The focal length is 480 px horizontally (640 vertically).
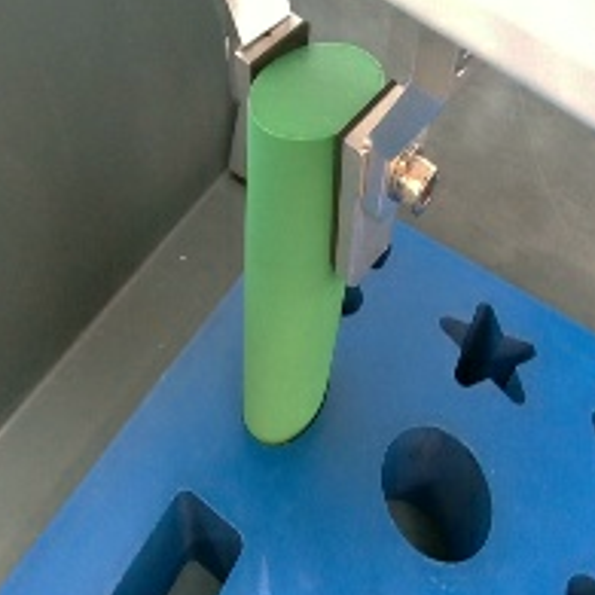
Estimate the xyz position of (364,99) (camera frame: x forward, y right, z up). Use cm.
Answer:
(11.8, 1.7, 3.7)

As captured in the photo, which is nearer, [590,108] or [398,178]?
[590,108]

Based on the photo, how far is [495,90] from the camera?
302 millimetres

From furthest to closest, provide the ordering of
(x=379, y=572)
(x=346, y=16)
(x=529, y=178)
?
(x=346, y=16), (x=529, y=178), (x=379, y=572)

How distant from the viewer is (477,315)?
242mm

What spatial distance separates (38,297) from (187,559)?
0.126 metres

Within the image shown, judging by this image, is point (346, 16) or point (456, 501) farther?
point (346, 16)

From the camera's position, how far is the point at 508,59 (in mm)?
80

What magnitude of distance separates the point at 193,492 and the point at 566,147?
263 mm

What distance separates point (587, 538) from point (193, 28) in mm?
295

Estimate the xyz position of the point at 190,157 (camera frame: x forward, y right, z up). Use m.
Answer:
(0.324, -0.073, 0.072)

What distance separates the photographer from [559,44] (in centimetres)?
7.3

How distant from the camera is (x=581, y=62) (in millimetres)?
72

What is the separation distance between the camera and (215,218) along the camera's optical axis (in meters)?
0.330

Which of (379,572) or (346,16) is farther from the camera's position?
(346,16)

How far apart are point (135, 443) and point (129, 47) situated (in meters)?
0.175

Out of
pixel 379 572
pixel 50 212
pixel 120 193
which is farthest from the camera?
pixel 120 193

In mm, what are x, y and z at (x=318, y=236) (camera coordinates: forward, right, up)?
(127, 6, 12)

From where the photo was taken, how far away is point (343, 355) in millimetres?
211

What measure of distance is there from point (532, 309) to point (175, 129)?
225 mm

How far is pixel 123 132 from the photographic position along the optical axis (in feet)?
0.889

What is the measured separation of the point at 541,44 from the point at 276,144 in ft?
0.185

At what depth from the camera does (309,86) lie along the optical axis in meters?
0.120
